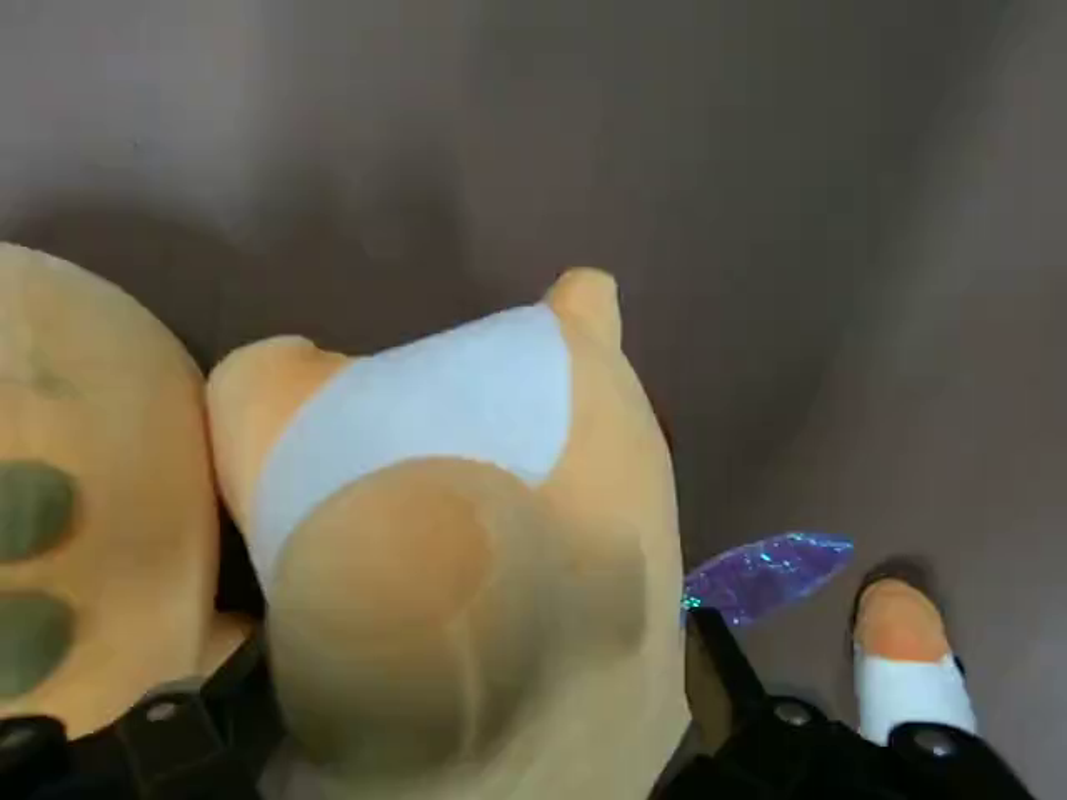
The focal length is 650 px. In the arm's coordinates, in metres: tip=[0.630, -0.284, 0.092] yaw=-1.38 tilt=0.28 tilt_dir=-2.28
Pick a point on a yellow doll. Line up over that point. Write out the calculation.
Yellow doll: pixel (100, 484)
Going straight down, the gripper lands at: (502, 618)
Error right in the picture ≈ -0.085 m
Error up in the picture ≈ 0.040 m
Picture right, in the arm's axes = (cos(yaw), sin(yaw)) = (cos(-1.38), sin(-1.38)) = (0.190, -0.982)
Picture up, in the arm's axes = (-sin(yaw), cos(yaw)) = (0.982, 0.190)
Move = error right * picture right + error up * picture up = -0.085 * (0.190, -0.982) + 0.040 * (0.982, 0.190) = (0.023, 0.091) m
Target = tip + move = (0.630, -0.284) + (0.023, 0.091) = (0.653, -0.193) m
Length of the move = sqrt(0.023^2 + 0.091^2) = 0.094 m
Lined up already (within 0.02 m)? 0.094 >= 0.02, so no
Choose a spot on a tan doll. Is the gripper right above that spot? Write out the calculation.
Tan doll: pixel (617, 584)
Going straight down, the gripper lands at: (502, 618)
Error right in the picture ≈ 0.021 m
Error up in the picture ≈ 0.023 m
Picture right, in the arm's axes = (cos(yaw), sin(yaw)) = (cos(-1.38), sin(-1.38)) = (0.190, -0.982)
Picture up, in the arm's axes = (-sin(yaw), cos(yaw)) = (0.982, 0.190)
Move = error right * picture right + error up * picture up = 0.021 * (0.190, -0.982) + 0.023 * (0.982, 0.190) = (0.027, -0.016) m
Target = tip + move = (0.630, -0.284) + (0.027, -0.016) = (0.657, -0.300) m
Length of the move = sqrt(0.027^2 + (-0.016)^2) = 0.031 m
Lined up (within 0.02 m)? 0.031 >= 0.02, so no
